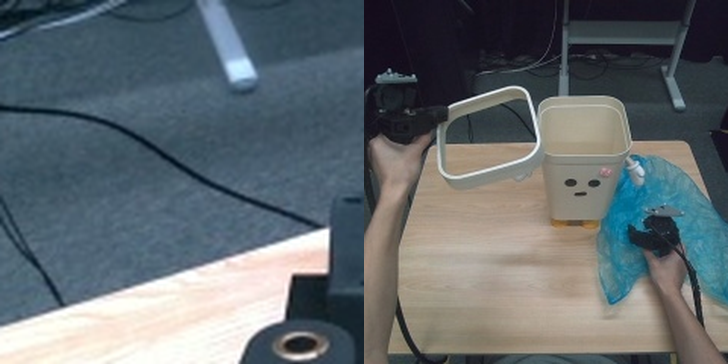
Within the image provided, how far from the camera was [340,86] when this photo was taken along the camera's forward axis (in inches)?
64.19

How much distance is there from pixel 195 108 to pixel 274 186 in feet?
1.054

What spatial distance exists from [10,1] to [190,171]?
0.863 meters

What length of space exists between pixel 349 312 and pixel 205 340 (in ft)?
1.353

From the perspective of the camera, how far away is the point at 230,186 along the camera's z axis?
144.4 centimetres

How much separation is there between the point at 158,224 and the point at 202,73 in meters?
0.496

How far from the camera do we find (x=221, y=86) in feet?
5.531

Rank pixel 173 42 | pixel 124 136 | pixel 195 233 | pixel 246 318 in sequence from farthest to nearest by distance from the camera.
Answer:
pixel 173 42
pixel 124 136
pixel 195 233
pixel 246 318

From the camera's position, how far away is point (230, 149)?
60.07 inches

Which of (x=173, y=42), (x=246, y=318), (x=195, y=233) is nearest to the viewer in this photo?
(x=246, y=318)

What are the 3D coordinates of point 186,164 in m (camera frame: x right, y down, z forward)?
(0.017, -0.036, 1.508)

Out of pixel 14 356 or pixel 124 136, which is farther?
pixel 124 136

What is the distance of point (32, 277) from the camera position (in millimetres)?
1352

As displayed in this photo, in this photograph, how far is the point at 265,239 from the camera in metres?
1.330

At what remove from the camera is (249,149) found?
151.7 cm

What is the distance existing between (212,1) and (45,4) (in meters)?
0.474

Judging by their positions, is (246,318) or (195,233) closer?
(246,318)

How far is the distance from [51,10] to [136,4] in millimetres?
223

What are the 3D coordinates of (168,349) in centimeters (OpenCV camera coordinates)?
(-0.8, 11.5, 47.8)

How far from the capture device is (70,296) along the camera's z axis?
4.297ft

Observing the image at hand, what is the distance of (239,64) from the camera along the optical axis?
1.687 metres

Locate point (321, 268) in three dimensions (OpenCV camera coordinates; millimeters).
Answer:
(104, 65, 502)
